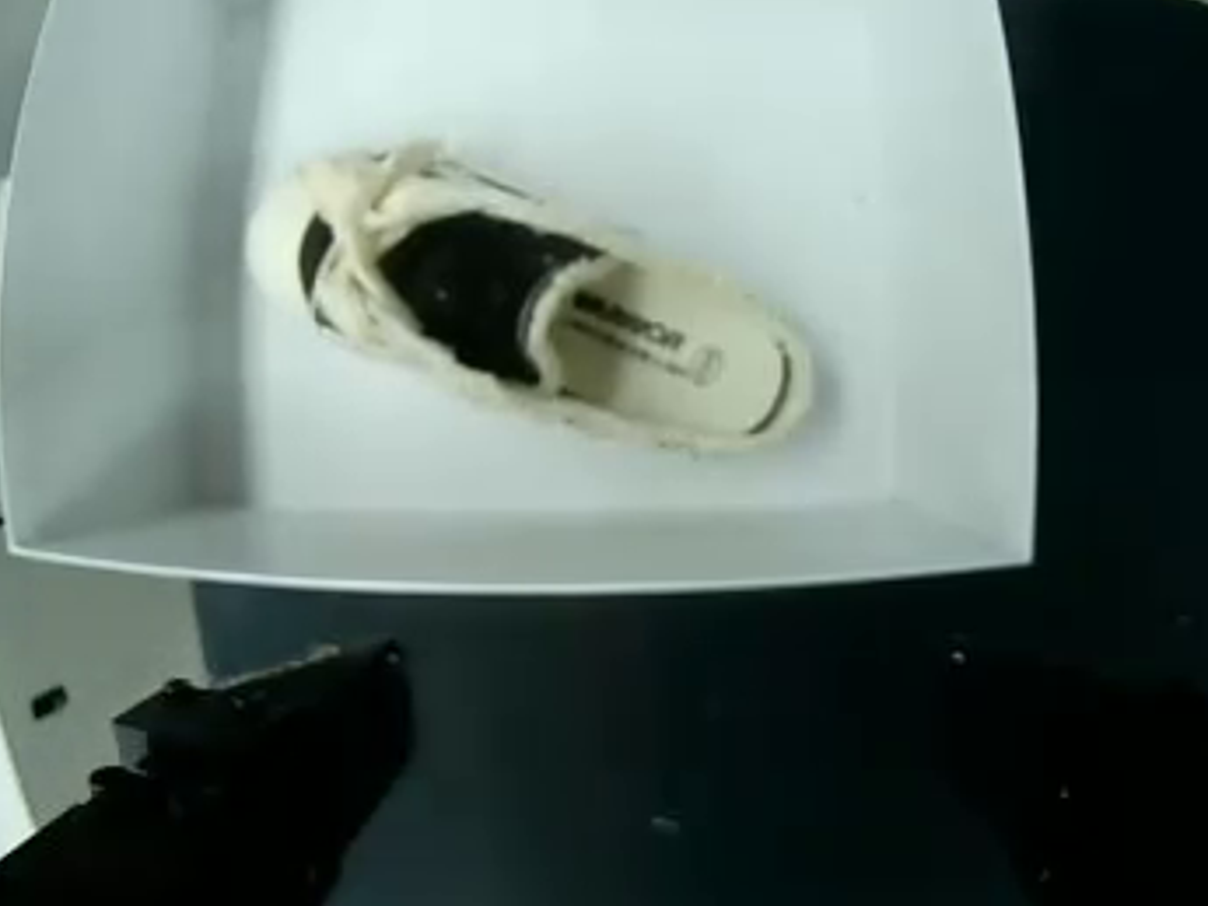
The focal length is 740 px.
Question: How wide is the shoe located at column 435, row 271, for grasping purposes? Tell me briefly.
Answer: The shoe located at column 435, row 271 measures 7.7 centimeters across.

